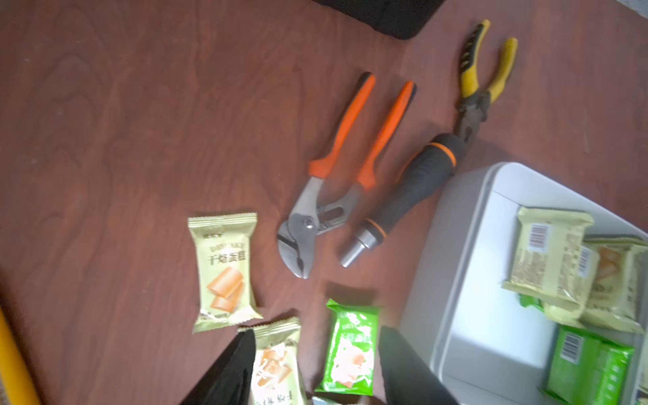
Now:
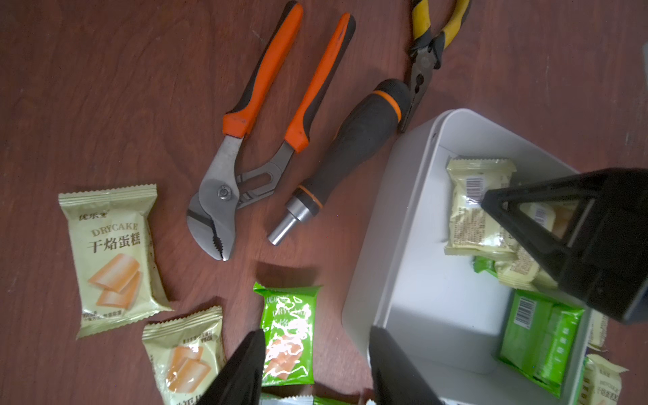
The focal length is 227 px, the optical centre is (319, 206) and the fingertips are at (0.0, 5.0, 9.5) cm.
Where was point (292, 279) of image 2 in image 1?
[355, 298]
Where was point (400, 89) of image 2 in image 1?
[456, 143]
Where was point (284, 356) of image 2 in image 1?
[350, 367]
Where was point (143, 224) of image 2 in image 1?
[248, 244]
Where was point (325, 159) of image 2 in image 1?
[389, 197]
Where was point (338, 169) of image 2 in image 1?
[403, 207]
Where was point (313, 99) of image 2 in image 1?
[382, 148]
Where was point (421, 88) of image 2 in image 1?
[469, 139]
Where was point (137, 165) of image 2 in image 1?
[241, 197]
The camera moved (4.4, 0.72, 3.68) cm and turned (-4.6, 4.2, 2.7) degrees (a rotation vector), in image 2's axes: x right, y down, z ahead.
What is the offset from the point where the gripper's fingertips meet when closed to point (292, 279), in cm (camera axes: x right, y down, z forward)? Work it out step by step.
In image 1: (355, 298)
Lens distortion: small
Without the rotation = (355, 298) rotated by (4.6, -4.2, -2.7) degrees = (341, 275)
Shift in x = 341 - 292 = 49 px
Pixels from centre = 341 - 319 = 22 px
Depth = (focal length × move right - pixels from centre × move ahead) / shift = (227 × 4.4 - 22 × 3.68) / 49 = (998.8 - 80.96) / 49 = 917.84 / 49 = 18.7 cm
Right of the camera ≈ -2.3 cm
Down from the camera ≈ 5.6 cm
Offset = (right, down, depth) - fingertips = (-2.3, 5.6, 18.7) - (0.0, 5.0, 9.5) = (-2.3, 0.6, 9.2) cm
Between the fingers? no
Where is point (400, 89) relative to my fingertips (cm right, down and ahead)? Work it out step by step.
In image 1: (456, 143)
Lens distortion: small
Without the rotation = (456, 143) rotated by (4.6, -4.2, -2.7) degrees = (434, 120)
Shift in x = 434 - 400 = 34 px
Pixels from centre = 434 - 319 = 115 px
Depth = (focal length × move right - pixels from centre × move ahead) / shift = (227 × 4.4 - 115 × 3.68) / 34 = (998.8 - 423.2) / 34 = 575.6 / 34 = 16.9 cm
Right of the camera ≈ 6.0 cm
Down from the camera ≈ -8.2 cm
Offset = (right, down, depth) - fingertips = (6.0, -8.2, 16.9) - (0.0, 5.0, 9.5) = (6.0, -13.2, 7.4) cm
Between the fingers? no
